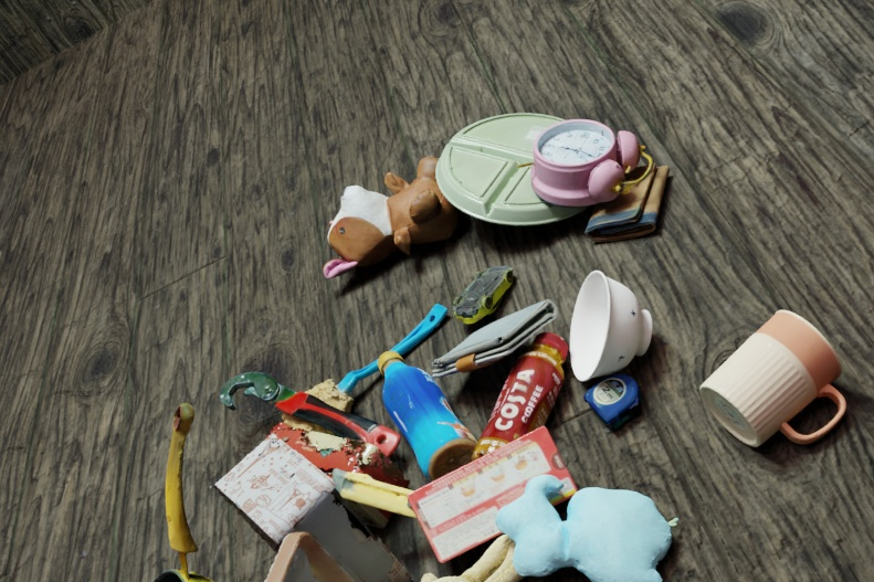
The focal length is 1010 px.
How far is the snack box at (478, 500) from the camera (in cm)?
99.3
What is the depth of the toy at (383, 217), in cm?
138.4
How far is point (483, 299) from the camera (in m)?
1.235
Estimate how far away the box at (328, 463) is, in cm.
111.1
